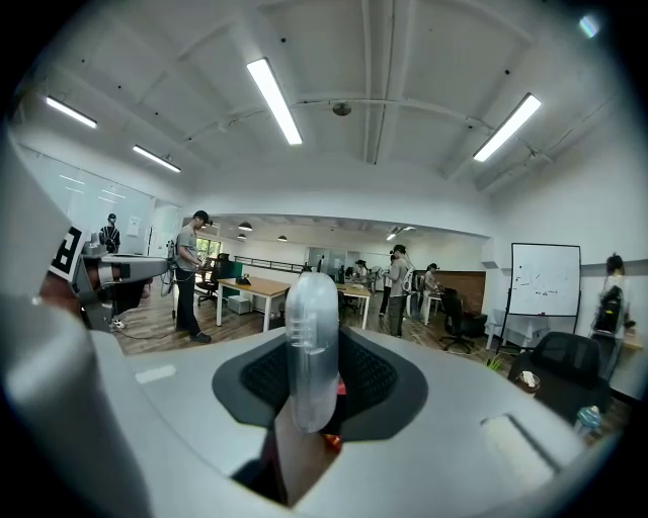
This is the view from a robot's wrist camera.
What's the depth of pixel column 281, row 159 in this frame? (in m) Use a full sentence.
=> Looking through the camera, pixel column 281, row 159 is about 3.03 m away.
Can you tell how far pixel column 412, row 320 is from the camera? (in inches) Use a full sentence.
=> The distance from the camera to pixel column 412, row 320 is 129 in.
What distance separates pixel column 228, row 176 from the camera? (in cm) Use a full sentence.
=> Pixel column 228, row 176 is at a depth of 329 cm.
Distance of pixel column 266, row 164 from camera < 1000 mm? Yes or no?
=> no
